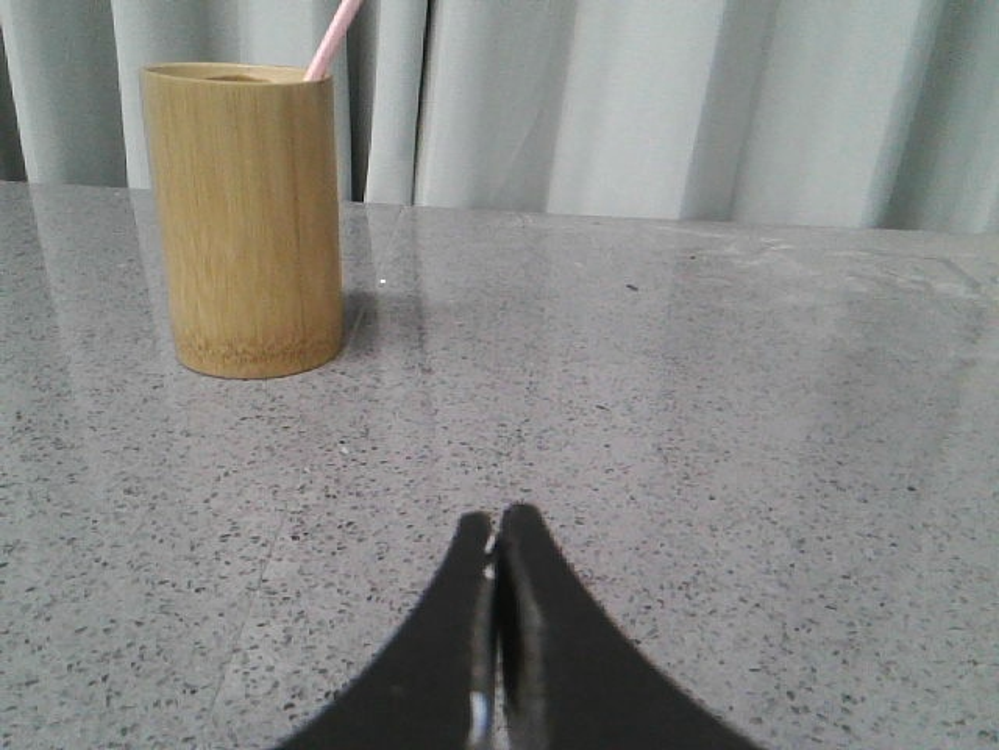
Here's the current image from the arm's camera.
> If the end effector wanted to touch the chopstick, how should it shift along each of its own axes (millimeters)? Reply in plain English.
76 mm left, 82 mm up and 266 mm forward, gripper frame.
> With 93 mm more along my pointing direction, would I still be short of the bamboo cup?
Yes
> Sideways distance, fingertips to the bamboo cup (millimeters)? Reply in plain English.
Looks like 106 mm left.
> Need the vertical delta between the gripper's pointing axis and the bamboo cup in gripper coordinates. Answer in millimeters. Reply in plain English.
A correction of 14 mm up.
